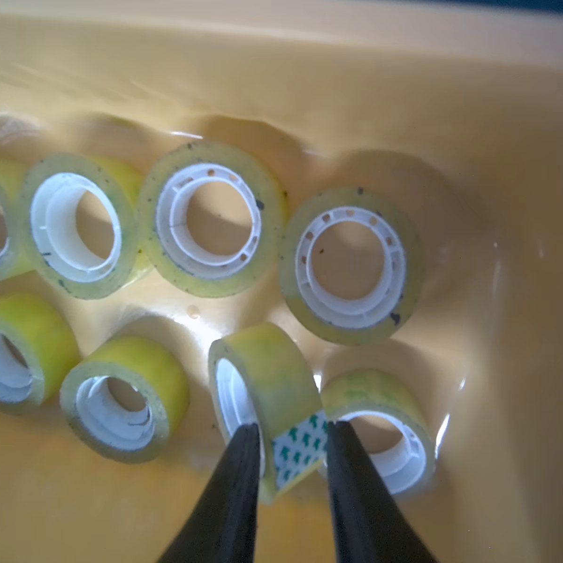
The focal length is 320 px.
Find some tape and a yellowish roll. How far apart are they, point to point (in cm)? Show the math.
Tape: pixel (206, 274), depth ≈ 10.7 cm
Yellowish roll: pixel (19, 319), depth ≈ 12.7 cm
Gap across the image ≈ 8.2 cm
Depth gap = 12.7 - 10.7 = 2.0 cm
Total distance = √(gap across the image² + depth gap²) = √(8.2² + 2.0²) = 8.4 cm
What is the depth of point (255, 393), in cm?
8.4
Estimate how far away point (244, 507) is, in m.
0.07
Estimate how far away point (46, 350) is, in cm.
13.0
